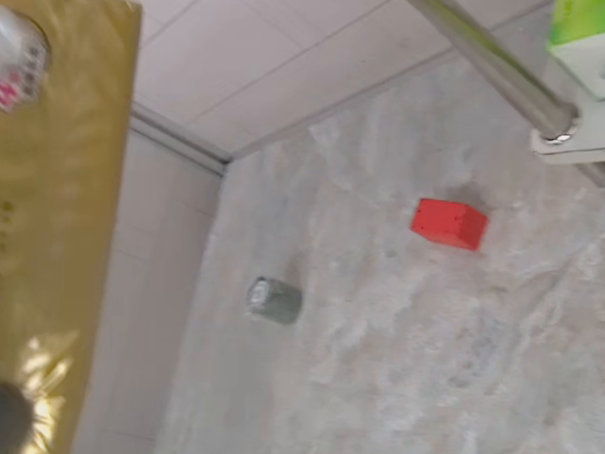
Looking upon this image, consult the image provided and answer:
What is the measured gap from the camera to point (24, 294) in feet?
0.744

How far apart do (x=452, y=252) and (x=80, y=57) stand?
0.377 metres

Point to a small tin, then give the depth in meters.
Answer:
(277, 300), 0.674 meters

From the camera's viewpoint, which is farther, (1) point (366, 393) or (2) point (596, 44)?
(1) point (366, 393)

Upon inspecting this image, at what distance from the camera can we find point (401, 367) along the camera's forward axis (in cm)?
53.7

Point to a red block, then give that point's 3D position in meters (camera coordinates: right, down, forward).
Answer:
(452, 223), at (0.123, -0.003, 0.504)

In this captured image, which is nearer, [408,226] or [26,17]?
[26,17]

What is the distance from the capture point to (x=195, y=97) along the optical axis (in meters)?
0.890

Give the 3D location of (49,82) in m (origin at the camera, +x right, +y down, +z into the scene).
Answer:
(-0.083, -0.046, 0.221)

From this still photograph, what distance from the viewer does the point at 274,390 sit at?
26.48 inches

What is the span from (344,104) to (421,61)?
123mm

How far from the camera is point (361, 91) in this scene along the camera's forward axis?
74.7 centimetres

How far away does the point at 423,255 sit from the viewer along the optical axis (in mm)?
560

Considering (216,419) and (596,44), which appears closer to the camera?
(596,44)

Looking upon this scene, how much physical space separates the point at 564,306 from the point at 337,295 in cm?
25.9

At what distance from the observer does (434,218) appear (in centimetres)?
52.3

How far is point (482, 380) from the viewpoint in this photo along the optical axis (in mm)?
465

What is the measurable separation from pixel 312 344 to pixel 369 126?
22.8 cm

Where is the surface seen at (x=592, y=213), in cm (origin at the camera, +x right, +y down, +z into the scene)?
(20.9, -0.8, 43.6)
